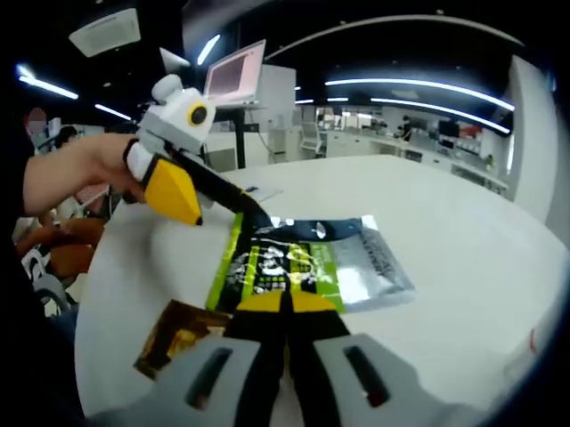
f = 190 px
Find the depth of the small brown sachet at (177, 334).

about 9 centimetres

Find the distance between the point at (271, 250) and the camera.

about 17 centimetres

Verify: the point at (367, 102) has smaller depth from the camera than the point at (298, 165). (yes/no)

no

The point at (271, 250) from the small brown sachet at (177, 334), distance?

about 11 centimetres

How far back from the lens is the point at (322, 95)?

about 459 centimetres

For this image, determine the depth of the point at (216, 275).

about 15 centimetres

